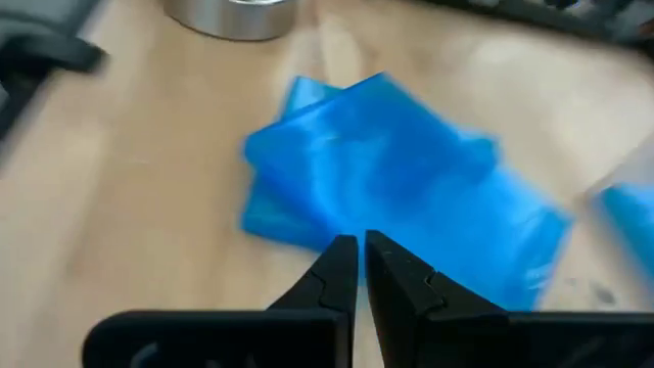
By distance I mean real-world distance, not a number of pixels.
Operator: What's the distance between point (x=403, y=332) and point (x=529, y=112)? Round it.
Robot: 34 cm
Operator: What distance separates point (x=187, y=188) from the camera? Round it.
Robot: 19 cm
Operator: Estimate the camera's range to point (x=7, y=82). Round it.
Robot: 20 cm
